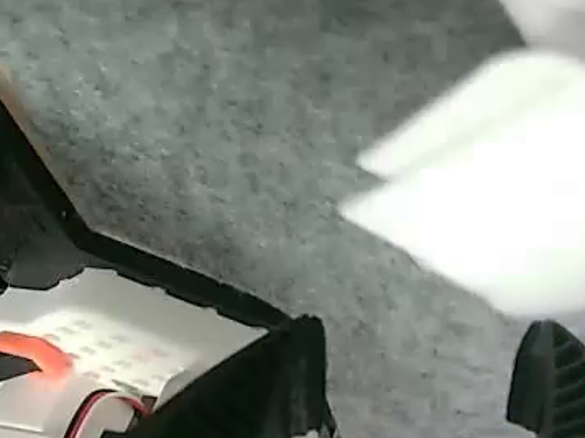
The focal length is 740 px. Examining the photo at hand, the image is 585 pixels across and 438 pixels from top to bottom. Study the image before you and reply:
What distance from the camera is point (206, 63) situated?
150mm

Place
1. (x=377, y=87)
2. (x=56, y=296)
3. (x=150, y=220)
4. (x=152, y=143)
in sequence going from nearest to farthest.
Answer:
(x=377, y=87) < (x=152, y=143) < (x=150, y=220) < (x=56, y=296)

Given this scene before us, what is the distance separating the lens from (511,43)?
123 mm

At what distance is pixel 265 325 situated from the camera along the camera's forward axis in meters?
0.215

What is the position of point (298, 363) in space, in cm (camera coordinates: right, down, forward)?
(0.1, 2.3, 12.0)

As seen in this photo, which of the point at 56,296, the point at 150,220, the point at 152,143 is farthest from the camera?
the point at 56,296

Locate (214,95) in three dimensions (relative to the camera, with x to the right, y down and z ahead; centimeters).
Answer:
(-1.6, -2.5, 15.6)

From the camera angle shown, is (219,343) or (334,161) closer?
(334,161)

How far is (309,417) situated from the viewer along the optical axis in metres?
0.123

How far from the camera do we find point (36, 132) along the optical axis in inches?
7.29

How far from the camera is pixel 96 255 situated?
0.213 meters

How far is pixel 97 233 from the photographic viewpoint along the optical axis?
0.703 feet

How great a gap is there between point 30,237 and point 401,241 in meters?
0.106

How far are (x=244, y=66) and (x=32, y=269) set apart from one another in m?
0.113

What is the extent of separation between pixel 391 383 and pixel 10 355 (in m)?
0.112

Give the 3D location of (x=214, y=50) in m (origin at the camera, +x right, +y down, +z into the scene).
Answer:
(-0.015, -0.033, 0.147)

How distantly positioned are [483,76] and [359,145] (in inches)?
1.28

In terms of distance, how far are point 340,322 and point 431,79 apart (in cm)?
8.9

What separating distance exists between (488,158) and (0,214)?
13.4cm

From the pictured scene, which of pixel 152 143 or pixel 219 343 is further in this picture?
pixel 219 343

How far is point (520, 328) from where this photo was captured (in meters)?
0.180

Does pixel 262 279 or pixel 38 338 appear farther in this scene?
pixel 38 338

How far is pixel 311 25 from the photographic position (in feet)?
0.441
